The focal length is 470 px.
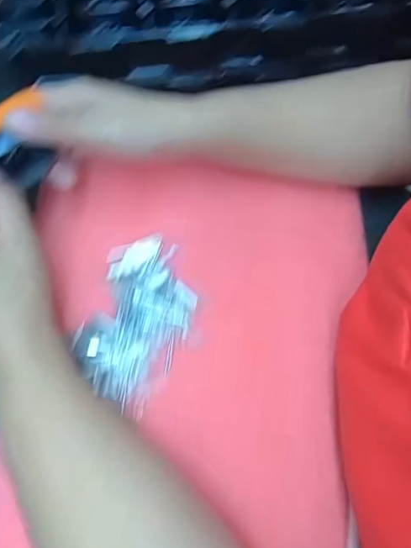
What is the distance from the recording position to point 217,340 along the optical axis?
394 millimetres

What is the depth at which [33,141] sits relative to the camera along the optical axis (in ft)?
0.985

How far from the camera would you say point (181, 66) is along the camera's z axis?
373 mm

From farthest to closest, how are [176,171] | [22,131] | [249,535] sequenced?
[176,171], [249,535], [22,131]

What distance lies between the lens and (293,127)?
1.121ft

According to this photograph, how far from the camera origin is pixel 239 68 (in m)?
0.374

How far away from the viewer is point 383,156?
349mm

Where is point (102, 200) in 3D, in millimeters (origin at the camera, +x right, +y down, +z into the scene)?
(-81, -62, 367)

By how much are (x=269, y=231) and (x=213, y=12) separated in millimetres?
194

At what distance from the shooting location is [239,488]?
353 millimetres

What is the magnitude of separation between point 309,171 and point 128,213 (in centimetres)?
15.0

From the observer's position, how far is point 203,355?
390 millimetres

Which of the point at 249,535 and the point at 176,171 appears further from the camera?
the point at 176,171

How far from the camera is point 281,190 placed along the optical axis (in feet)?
1.256

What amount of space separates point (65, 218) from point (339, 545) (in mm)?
283

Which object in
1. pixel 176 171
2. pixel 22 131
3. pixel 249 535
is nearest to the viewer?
pixel 22 131

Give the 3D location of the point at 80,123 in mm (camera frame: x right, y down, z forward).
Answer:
(-86, -105, 306)

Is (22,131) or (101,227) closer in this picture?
(22,131)

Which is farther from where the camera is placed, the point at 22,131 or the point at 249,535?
the point at 249,535

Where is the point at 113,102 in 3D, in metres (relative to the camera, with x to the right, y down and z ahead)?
(-0.065, -0.122, 0.311)

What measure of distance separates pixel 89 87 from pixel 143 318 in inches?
6.66

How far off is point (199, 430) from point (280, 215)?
0.172 m

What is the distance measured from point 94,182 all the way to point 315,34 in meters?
0.224
